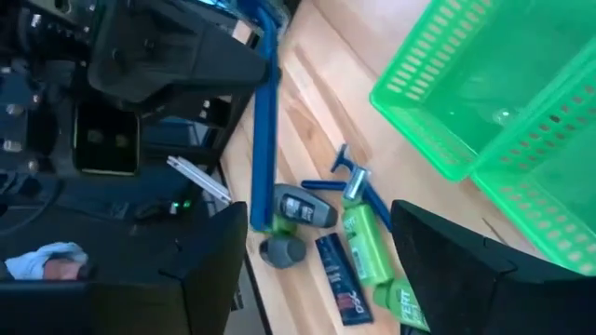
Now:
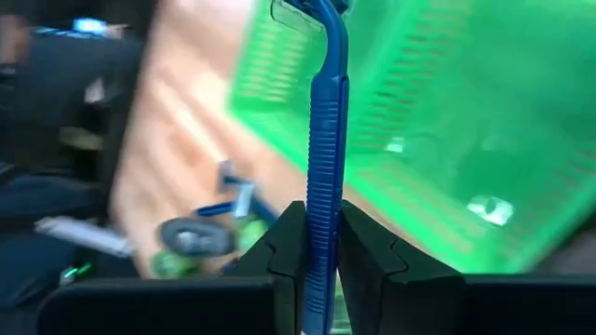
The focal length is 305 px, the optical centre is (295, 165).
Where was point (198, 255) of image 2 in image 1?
[295, 221]
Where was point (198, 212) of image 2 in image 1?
[302, 184]
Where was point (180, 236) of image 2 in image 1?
[285, 200]
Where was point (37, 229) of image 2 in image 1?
[169, 162]
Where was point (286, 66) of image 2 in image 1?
[433, 66]
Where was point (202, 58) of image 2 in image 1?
[341, 41]
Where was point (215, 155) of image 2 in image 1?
[332, 135]
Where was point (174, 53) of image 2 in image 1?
[313, 32]
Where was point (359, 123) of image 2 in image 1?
[515, 141]
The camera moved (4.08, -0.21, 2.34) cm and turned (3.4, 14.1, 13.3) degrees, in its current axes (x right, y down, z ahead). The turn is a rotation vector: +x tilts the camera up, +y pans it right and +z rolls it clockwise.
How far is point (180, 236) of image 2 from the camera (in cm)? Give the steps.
Match in image 1: (285, 200)
Lens distortion: small
With the camera's turn undone = (285, 200) rotated by (-3.4, -14.1, -13.3) degrees = (219, 230)
Shift in x = 219 − 180 = 39 px
Pixels from centre = 219 − 295 = -76 px
Depth = (focal length × move right − pixels from centre × move ahead) / shift = (305 × 4.08 − (-76) × 2.34) / 39 = (1244.4 − (-177.84)) / 39 = 1422.24 / 39 = 36.5 cm
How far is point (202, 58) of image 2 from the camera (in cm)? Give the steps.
Match in image 1: (341, 41)
Lens distortion: small
With the camera's turn undone = (341, 41) rotated by (-3.4, -14.1, -13.3) degrees = (239, 63)
Shift in x = 239 − 202 = 37 px
Pixels from centre = 239 − 295 = -56 px
Depth = (focal length × move right − pixels from centre × move ahead) / shift = (305 × 4.08 − (-56) × 2.34) / 37 = (1244.4 − (-131.04)) / 37 = 1375.44 / 37 = 37.2 cm
